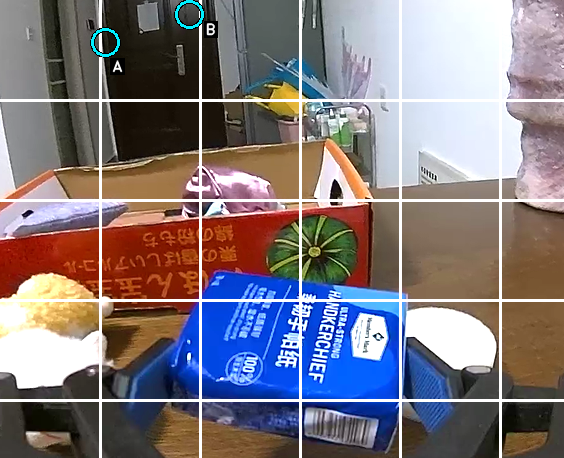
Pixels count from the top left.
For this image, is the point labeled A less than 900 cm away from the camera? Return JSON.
{"answer": true}

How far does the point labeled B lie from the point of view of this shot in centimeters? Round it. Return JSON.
{"answer_cm": 415}

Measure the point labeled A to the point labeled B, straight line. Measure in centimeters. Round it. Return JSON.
{"answer_cm": 90}

